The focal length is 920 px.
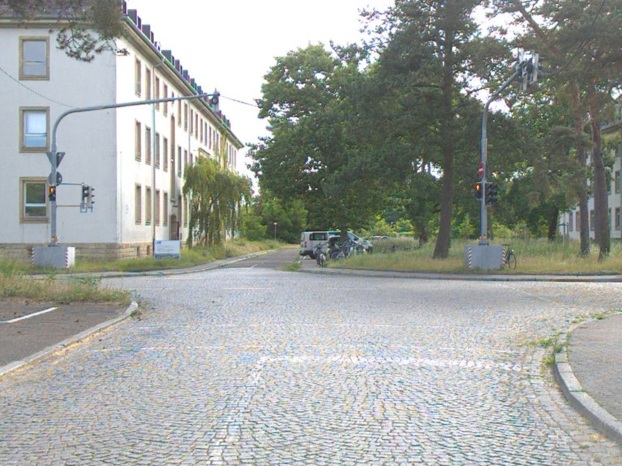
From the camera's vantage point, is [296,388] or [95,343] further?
[95,343]

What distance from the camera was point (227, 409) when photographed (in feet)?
26.6

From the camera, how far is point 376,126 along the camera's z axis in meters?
42.4

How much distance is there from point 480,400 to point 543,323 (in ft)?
27.4

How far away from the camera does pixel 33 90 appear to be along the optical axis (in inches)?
1891

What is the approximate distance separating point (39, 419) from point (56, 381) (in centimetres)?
216

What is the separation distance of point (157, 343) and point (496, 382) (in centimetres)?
547

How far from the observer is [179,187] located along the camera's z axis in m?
67.9

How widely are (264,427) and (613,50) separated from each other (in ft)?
94.6

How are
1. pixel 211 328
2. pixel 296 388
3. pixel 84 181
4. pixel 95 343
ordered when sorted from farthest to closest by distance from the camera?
1. pixel 84 181
2. pixel 211 328
3. pixel 95 343
4. pixel 296 388

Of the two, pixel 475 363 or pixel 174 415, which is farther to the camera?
pixel 475 363

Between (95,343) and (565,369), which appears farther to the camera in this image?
(95,343)

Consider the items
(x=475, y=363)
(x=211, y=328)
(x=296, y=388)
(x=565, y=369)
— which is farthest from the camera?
(x=211, y=328)

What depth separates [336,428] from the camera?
7.45 meters

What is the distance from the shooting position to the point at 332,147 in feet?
179

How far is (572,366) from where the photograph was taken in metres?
10.4

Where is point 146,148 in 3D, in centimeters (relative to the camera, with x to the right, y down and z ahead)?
(-979, -479, 5546)

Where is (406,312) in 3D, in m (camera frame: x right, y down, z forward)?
(1.93, 1.52, 18.40)

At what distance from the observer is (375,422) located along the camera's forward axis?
7.61 metres

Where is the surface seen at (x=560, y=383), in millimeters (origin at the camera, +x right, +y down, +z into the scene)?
(2733, 1577, 9964)

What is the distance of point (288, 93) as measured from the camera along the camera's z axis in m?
55.9

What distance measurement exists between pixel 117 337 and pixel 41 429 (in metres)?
7.19

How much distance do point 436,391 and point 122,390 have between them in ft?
10.4
